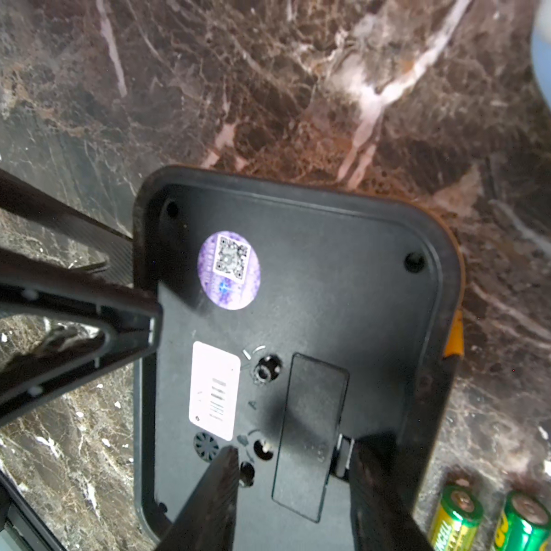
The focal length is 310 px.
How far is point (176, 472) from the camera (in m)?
0.12
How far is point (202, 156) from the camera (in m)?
0.13
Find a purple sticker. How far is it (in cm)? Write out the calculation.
Position in the image: (229, 272)
Opposite edges: (228, 231), (228, 309)
Apparent span = 309 - 231 = 78 px
True span ~ 2.3 cm
Depth = focal length * true span / apparent span = 310 * 2.3 / 78 = 9.1 cm
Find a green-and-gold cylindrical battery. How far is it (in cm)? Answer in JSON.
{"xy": [458, 515], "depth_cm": 11.1}
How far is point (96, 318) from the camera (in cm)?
8.3
